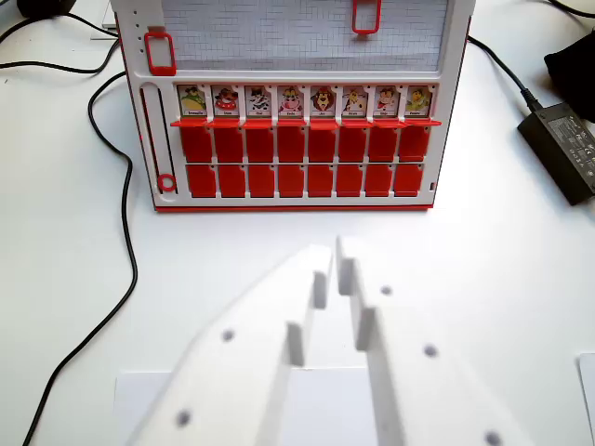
the surface at x=94, y=264 observed depth: 13 inches
the surface at x=74, y=402 camera distance: 11 inches
the surface at x=414, y=38 depth value: 11 inches
d(the surface at x=102, y=380, the surface at x=414, y=38): 16 inches
